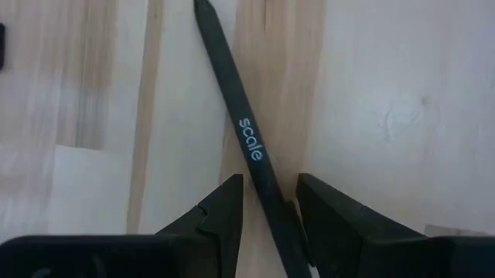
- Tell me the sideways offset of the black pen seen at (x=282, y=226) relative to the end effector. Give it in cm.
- right: 0.4 cm
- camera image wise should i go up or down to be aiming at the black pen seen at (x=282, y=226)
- down
